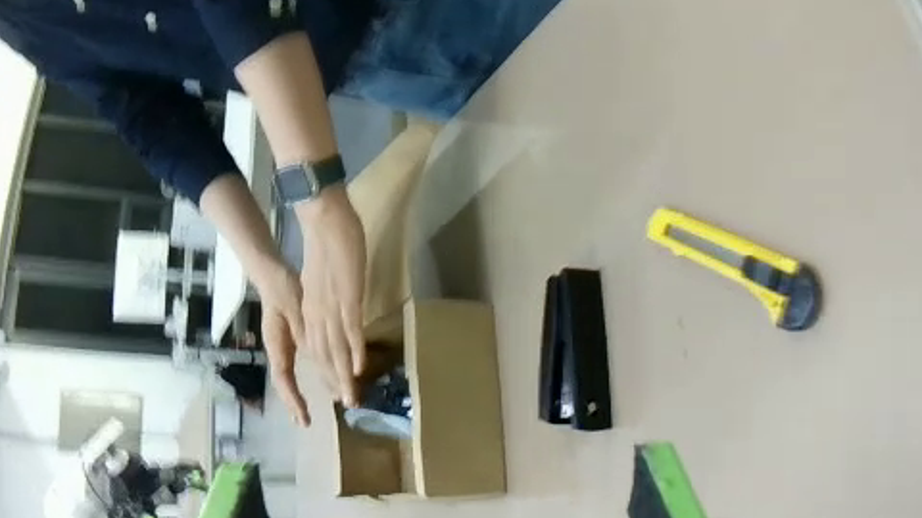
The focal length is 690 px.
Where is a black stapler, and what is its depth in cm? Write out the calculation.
Position in the image: (575, 378)
Endpoints: (576, 269), (576, 428)
Span in pixels = 428 - 269 = 159 px
Physical span: about 11.7 cm
Distance from the camera = focal length * physical span / span in pixels = 690 * 11.7 / 159 = 50.8 cm
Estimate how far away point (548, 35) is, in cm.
60.8
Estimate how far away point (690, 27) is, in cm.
43.9
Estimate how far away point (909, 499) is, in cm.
26.7
